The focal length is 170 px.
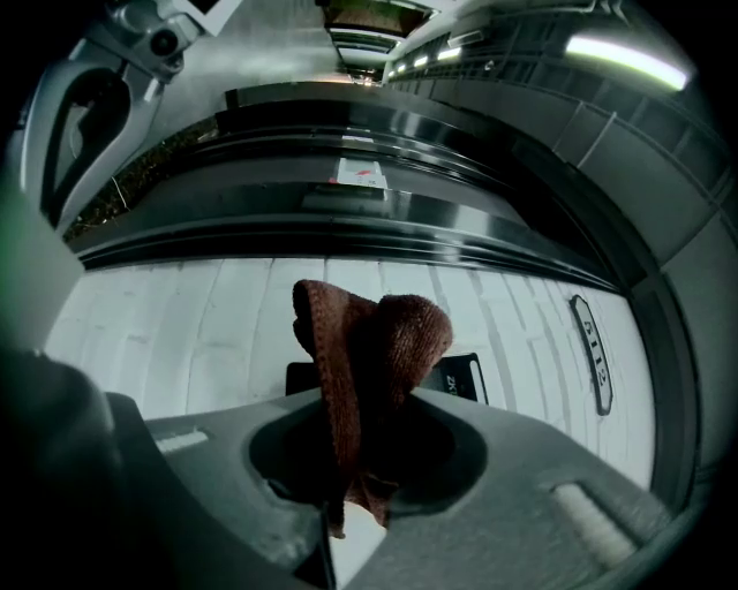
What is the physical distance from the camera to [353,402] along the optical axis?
0.226 ft

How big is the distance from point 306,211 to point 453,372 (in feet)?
0.687

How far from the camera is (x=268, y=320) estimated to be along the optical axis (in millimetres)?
148

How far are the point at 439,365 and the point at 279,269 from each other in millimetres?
183

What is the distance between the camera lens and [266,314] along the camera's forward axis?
0.496 ft

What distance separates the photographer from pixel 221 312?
142mm

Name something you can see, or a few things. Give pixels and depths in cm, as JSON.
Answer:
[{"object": "cloth", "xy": [371, 352], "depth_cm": 8.1}, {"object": "keypad", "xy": [465, 376], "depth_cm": 12.7}]

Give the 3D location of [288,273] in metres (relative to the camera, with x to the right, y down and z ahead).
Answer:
(-0.087, -0.021, 0.176)

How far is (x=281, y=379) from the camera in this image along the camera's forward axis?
0.415 feet

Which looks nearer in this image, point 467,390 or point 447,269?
point 467,390

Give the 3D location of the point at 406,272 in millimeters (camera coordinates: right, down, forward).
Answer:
(43, -25, 201)

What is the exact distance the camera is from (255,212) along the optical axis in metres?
0.161

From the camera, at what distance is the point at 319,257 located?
189 mm

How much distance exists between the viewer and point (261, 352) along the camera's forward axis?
134mm

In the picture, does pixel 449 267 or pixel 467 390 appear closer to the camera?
pixel 467 390

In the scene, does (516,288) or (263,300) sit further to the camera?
(516,288)

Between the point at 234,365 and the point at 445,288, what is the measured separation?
0.233m

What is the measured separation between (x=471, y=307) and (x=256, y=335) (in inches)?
9.17
